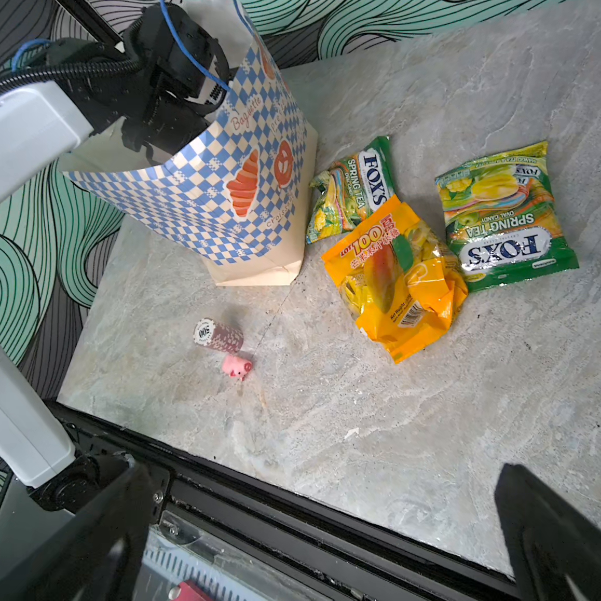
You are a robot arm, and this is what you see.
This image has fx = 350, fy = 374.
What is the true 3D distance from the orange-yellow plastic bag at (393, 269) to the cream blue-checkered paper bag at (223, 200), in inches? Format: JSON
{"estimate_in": 8.2}
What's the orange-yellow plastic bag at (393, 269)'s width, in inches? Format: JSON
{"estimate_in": 6.5}
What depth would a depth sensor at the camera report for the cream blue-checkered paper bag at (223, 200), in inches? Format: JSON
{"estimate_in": 15.2}
